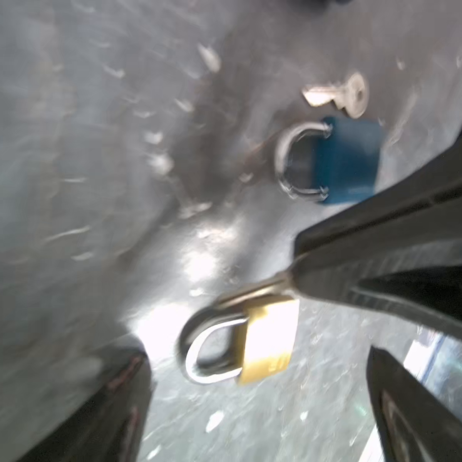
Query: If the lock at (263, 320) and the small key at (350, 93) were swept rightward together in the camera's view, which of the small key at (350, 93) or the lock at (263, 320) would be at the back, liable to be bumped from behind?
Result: the lock
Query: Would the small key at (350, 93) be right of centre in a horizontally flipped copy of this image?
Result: no
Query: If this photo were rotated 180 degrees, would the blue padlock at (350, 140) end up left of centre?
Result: yes
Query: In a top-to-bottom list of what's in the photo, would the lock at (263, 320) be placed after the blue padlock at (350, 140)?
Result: yes
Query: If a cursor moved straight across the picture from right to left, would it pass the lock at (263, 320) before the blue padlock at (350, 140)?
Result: no
